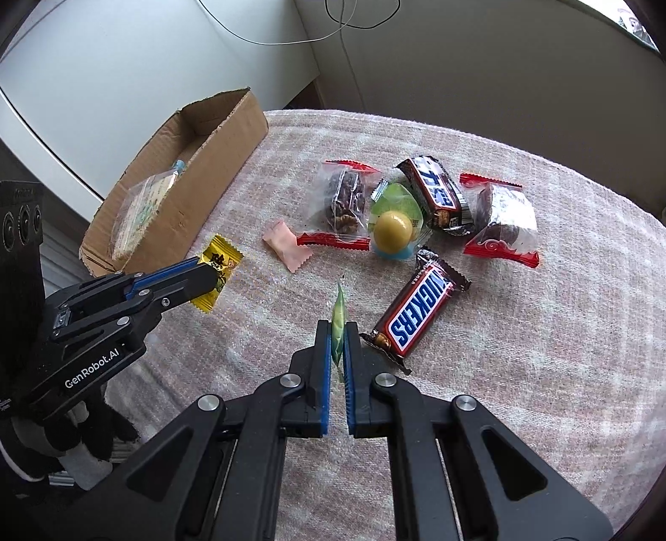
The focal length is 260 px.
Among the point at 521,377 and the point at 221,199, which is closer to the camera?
the point at 521,377

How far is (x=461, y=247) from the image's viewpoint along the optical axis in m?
0.170

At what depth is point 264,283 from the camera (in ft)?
0.646

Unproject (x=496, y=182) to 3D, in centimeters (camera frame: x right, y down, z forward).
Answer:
(12.3, -6.5, 16.0)

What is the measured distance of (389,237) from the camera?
16.5 cm

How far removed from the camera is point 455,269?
0.165 meters

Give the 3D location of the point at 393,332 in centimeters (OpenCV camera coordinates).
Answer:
(3.4, 3.4, 14.0)

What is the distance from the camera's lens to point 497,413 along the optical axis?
0.119 metres

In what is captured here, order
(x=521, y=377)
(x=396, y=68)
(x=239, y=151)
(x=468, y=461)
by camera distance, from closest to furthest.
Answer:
(x=468, y=461) < (x=521, y=377) < (x=239, y=151) < (x=396, y=68)

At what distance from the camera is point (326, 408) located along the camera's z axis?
0.072 metres

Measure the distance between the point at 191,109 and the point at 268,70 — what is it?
0.276m

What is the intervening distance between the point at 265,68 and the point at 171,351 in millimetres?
577

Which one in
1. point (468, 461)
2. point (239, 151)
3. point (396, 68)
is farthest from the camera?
point (396, 68)

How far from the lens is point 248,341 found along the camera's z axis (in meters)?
0.177

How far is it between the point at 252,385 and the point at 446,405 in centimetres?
13.5

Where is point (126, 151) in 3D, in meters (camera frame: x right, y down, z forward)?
(-0.321, -0.181, 0.277)

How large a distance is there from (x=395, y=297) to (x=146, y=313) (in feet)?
0.482

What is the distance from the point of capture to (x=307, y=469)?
0.428 ft

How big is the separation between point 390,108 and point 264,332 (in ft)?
2.147

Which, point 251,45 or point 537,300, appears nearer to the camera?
point 537,300

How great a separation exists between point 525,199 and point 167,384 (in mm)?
311

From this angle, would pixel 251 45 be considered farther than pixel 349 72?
No

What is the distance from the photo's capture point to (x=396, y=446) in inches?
2.31
